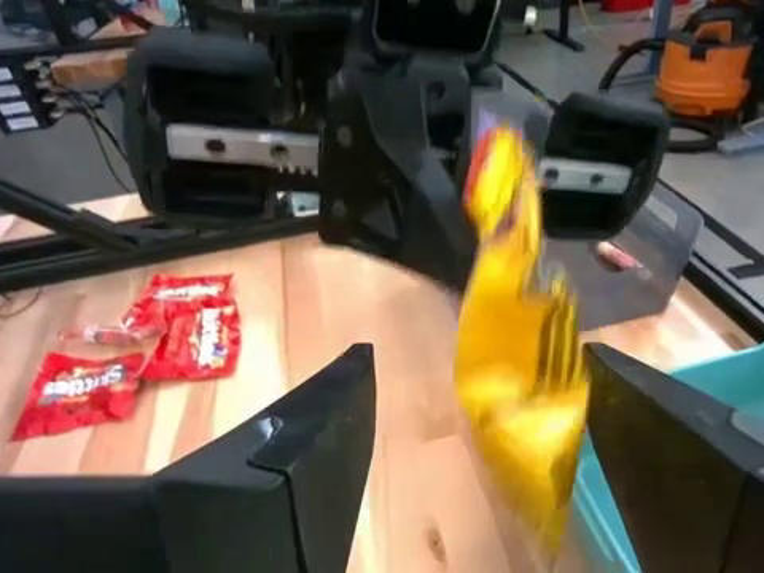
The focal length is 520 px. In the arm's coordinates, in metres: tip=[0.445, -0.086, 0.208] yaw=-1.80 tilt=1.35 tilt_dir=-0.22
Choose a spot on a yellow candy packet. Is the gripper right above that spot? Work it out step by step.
Yellow candy packet: at (521, 374)
Going straight down, the gripper lands at: (494, 371)
Offset right in the picture ≈ 0.004 m
Offset up in the picture ≈ -0.014 m
Picture right, in the arm's axes = (cos(yaw), sin(yaw)) = (cos(-1.80), sin(-1.80)) = (-0.227, -0.974)
Picture up, in the arm's axes = (-sin(yaw), cos(yaw)) = (0.974, -0.227)
Move = offset right · picture right + offset up · picture up = 0.004 · (-0.227, -0.974) + (-0.014) · (0.974, -0.227) = (-0.015, -0.001) m
Target = tip + move = (0.445, -0.086) + (-0.015, -0.001) = (0.430, -0.087) m
Distance to move = √((-0.015)² + (-0.001)²) = 0.015 m
Lined up (within 0.02 m)? 0.015 < 0.02, so yes
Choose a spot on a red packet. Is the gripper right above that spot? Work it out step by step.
Red packet: at (83, 389)
Going straight down, the gripper lands at: (494, 371)
Offset right in the picture ≈ -0.293 m
Offset up in the picture ≈ 0.196 m, after correcting for the viewing angle (in raw pixels, the point is below the landing spot)
Picture right, in the arm's axes = (cos(yaw), sin(yaw)) = (cos(-1.80), sin(-1.80)) = (-0.227, -0.974)
Picture up, in the arm's axes = (-sin(yaw), cos(yaw)) = (0.974, -0.227)
Move = offset right · picture right + offset up · picture up = -0.293 · (-0.227, -0.974) + 0.196 · (0.974, -0.227) = (0.257, 0.241) m
Target = tip + move = (0.445, -0.086) + (0.257, 0.241) = (0.702, 0.155) m
Distance to move = √(0.257² + 0.241²) = 0.352 m
Lined up (within 0.02 m)? 0.352 ≥ 0.02, so no
